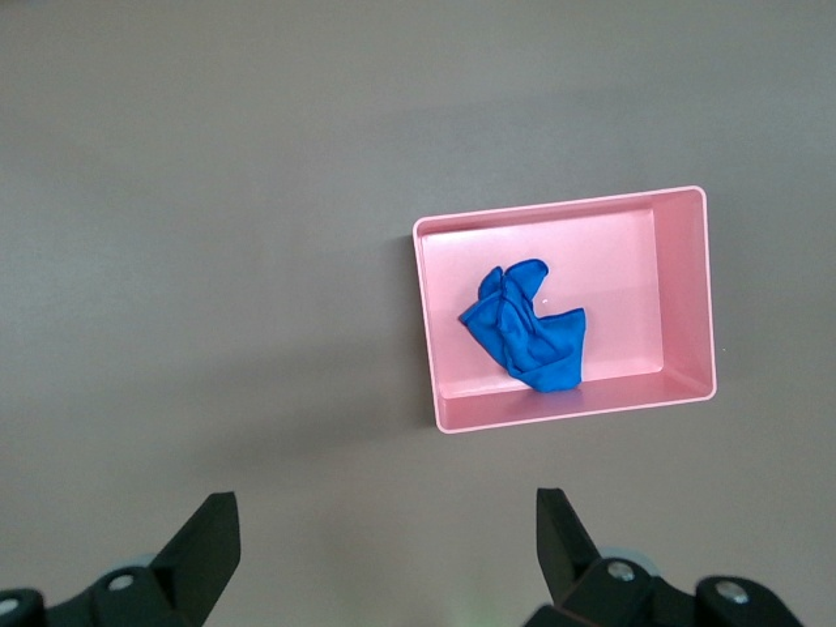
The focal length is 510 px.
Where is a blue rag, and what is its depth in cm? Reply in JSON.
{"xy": [538, 349], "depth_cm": 61.6}
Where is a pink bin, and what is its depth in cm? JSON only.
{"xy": [625, 257], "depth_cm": 63.7}
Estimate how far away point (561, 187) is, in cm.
62.5
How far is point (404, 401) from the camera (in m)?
0.657
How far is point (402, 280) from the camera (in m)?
0.637
